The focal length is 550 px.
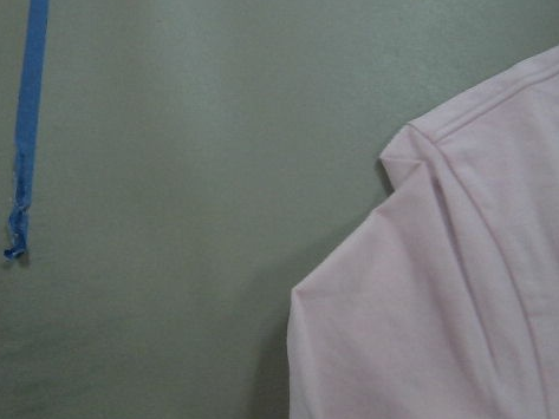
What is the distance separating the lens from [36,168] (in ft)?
0.809

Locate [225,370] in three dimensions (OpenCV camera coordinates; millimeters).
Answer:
(-22, 64, 221)

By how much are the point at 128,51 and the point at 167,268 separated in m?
0.115

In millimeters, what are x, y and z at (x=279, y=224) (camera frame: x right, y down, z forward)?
(0, 7, 245)

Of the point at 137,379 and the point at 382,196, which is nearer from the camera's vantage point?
the point at 137,379

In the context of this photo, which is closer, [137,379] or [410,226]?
[137,379]

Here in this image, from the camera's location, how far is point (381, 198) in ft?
0.830

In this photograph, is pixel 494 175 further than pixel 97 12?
No

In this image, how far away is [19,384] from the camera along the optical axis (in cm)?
21.4

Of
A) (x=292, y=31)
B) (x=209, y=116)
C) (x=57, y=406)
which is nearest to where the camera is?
(x=57, y=406)

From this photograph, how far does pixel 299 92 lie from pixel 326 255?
0.084 m

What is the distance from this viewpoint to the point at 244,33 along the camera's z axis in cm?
28.2

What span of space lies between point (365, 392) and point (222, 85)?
15.5 centimetres

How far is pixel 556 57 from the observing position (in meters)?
0.289

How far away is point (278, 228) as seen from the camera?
244 millimetres

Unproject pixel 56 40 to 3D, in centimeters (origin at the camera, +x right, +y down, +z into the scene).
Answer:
(-11.2, -8.5, 27.2)

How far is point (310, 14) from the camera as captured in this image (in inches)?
11.38

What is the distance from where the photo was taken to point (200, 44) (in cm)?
27.7

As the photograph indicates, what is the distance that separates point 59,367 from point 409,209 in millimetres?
160

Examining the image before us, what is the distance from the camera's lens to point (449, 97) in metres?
0.276

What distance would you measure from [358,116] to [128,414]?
0.548 feet

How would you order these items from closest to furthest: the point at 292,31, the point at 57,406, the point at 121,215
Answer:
the point at 57,406, the point at 121,215, the point at 292,31

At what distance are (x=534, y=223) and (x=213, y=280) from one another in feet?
0.484
